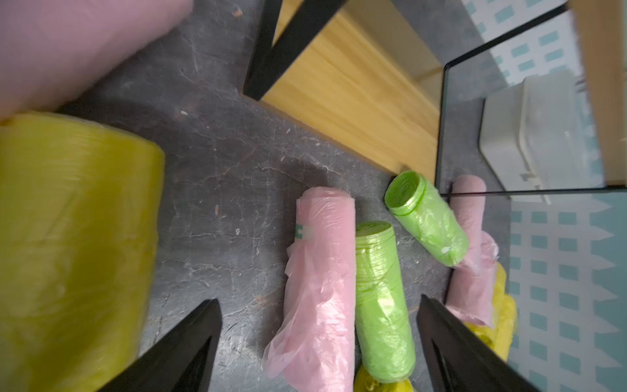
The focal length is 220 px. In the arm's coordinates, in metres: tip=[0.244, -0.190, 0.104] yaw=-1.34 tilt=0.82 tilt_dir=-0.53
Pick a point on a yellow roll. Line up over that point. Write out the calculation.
Yellow roll: pixel (74, 237)
Spot straight below the gripper: (245, 270)
Gap right in the image: about -0.084 m
Gap up in the image: about 0.032 m
Image right, in the arm's axes = (cos(yaw), sin(yaw)) = (cos(-1.34), sin(-1.34)) = (0.229, -0.973)
Image up, in the arm's axes = (-sin(yaw), cos(yaw)) = (0.973, 0.229)
Move = gap right * image right + gap up * image up = -0.084 * (0.229, -0.973) + 0.032 * (0.973, 0.229) = (0.012, 0.089) m
Goal = tip + move = (0.244, -0.190) + (0.012, 0.089) = (0.256, -0.101) m
Length of the move = sqrt(0.012^2 + 0.089^2) = 0.090 m
Already lined up (within 0.02 m)? 0.090 >= 0.02, so no
